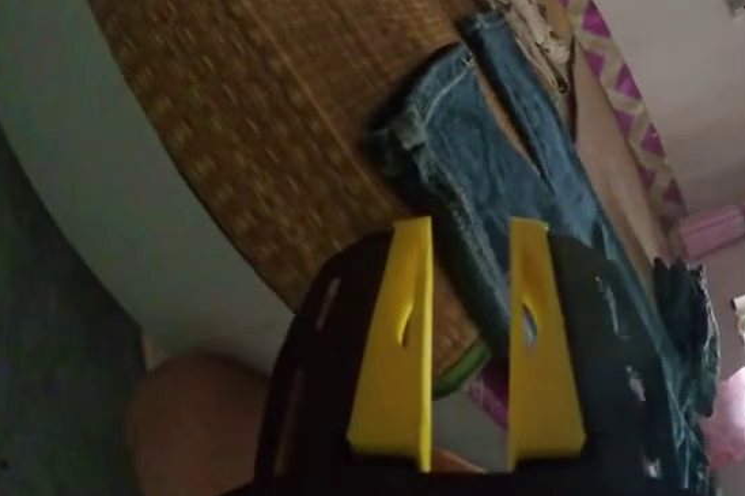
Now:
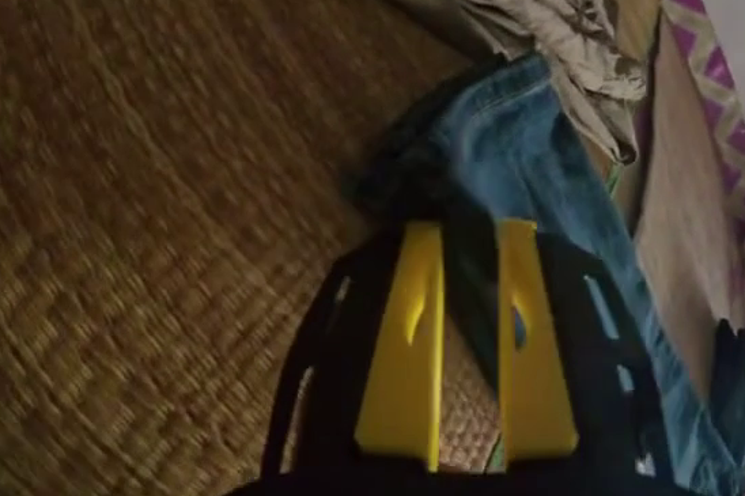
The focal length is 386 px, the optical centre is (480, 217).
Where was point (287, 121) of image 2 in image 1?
[420, 30]
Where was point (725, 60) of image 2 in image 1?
[631, 76]
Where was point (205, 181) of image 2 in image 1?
[401, 38]
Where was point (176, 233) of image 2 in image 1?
[395, 49]
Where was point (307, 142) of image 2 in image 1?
[428, 40]
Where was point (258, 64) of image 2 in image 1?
[407, 6]
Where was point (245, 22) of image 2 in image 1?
out of view
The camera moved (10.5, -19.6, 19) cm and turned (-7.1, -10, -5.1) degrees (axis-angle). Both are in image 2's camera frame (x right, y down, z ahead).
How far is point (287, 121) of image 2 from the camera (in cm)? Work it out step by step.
Same point in image 1: (420, 30)
Lens distortion: too large to triangulate
Depth ≈ 15.5 cm
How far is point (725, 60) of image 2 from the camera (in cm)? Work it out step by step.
Same point in image 1: (631, 76)
Lens distortion: too large to triangulate
Depth ≈ 154.5 cm
